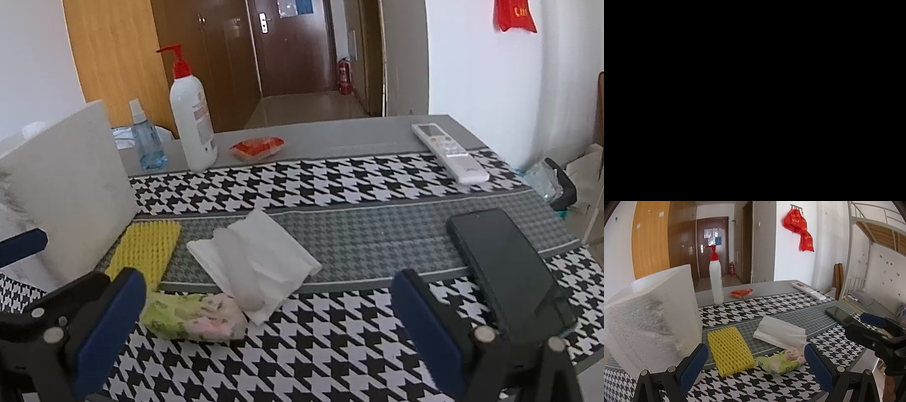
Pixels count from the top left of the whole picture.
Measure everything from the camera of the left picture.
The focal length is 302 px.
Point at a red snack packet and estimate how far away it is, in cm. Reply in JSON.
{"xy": [258, 147], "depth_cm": 45.2}
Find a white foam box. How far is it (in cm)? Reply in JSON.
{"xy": [56, 184], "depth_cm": 24.6}
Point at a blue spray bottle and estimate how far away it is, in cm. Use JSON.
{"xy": [145, 138], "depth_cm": 48.1}
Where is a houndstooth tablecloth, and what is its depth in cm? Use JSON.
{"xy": [316, 365], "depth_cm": 17.4}
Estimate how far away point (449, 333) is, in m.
0.065
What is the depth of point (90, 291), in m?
0.129
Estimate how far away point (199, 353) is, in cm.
19.4
